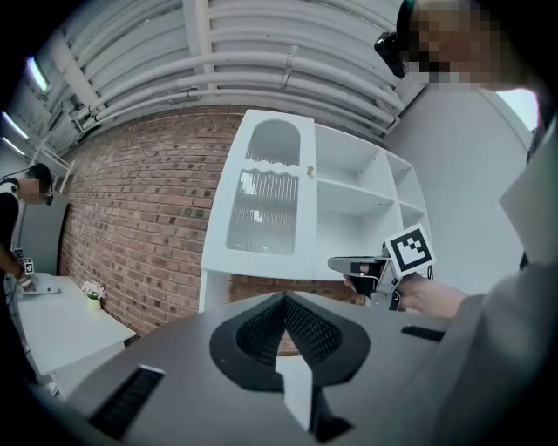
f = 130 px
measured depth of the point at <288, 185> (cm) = 38.9
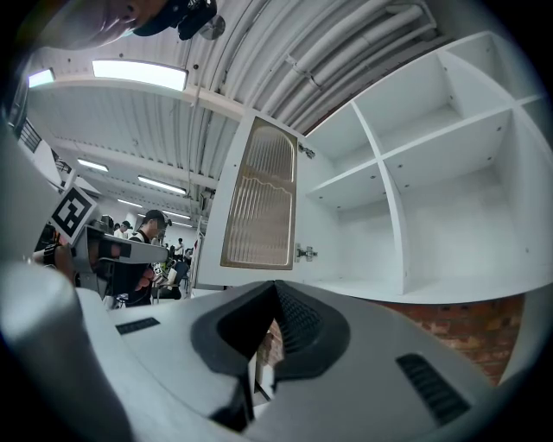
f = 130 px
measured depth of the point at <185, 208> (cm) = 382.4
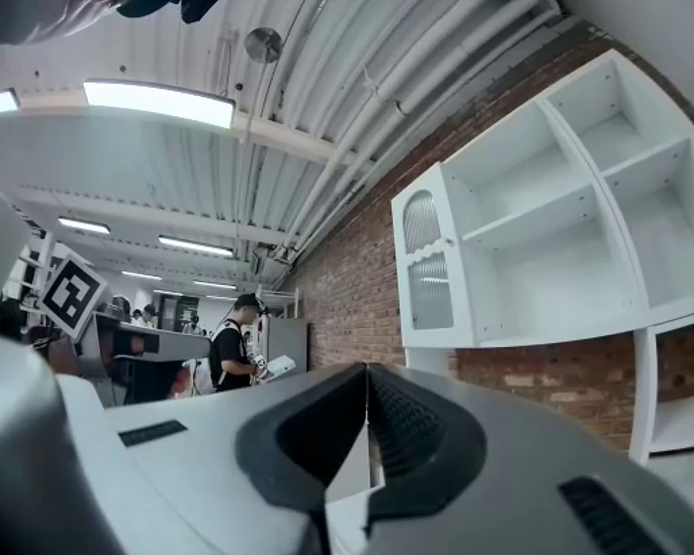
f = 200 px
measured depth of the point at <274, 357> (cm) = 230.2
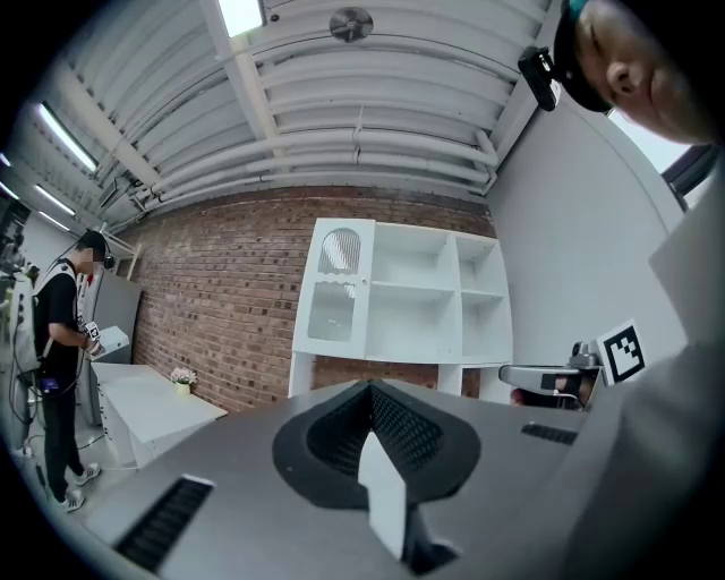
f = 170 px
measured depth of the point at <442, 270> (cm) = 87.0
